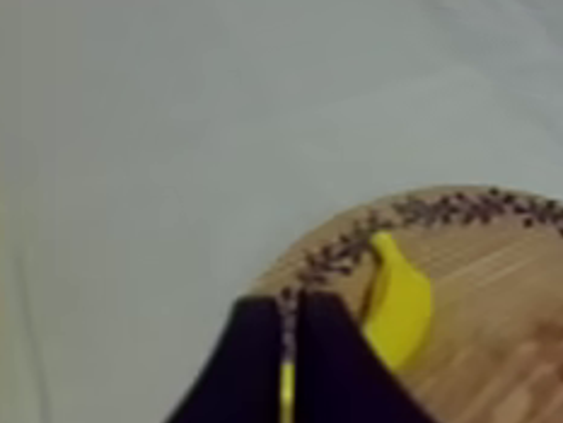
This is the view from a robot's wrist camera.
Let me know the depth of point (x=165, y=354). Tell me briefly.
About 0.495 metres.
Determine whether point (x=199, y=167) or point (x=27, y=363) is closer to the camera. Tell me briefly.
point (x=27, y=363)
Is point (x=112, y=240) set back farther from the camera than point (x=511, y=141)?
no
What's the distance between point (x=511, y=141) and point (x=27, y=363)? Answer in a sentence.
The distance is about 0.365 metres.
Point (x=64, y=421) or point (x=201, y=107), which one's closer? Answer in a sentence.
That would be point (x=64, y=421).
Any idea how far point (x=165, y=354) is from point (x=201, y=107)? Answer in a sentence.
It comes to 0.199 metres.
